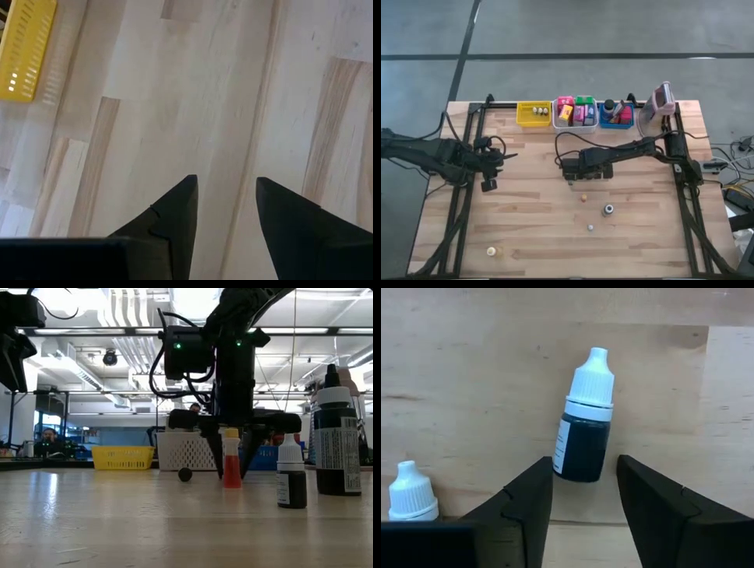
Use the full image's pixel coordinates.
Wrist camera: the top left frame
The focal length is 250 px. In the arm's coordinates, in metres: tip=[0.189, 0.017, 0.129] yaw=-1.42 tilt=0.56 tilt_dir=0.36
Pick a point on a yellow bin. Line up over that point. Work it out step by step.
Yellow bin: pixel (7, 54)
Spot straight below the gripper: (233, 189)
Gap right in the picture ≈ -0.208 m
Gap up in the picture ≈ 0.127 m
Picture right, in the arm's axes = (cos(yaw), sin(yaw)) = (cos(-1.42), sin(-1.42)) = (0.150, -0.989)
Picture up, in the arm's axes = (-sin(yaw), cos(yaw)) = (0.989, 0.150)
Move = gap right * picture right + gap up * picture up = -0.208 * (0.150, -0.989) + 0.127 * (0.989, 0.150) = (0.094, 0.225) m
New position = tip + move = (0.189, 0.017) + (0.094, 0.225) = (0.283, 0.242) m
Distance to move = sqrt(0.094^2 + 0.225^2) = 0.244 m
Lined up to begin with (within 0.02 m)? 0.244 >= 0.02, so no
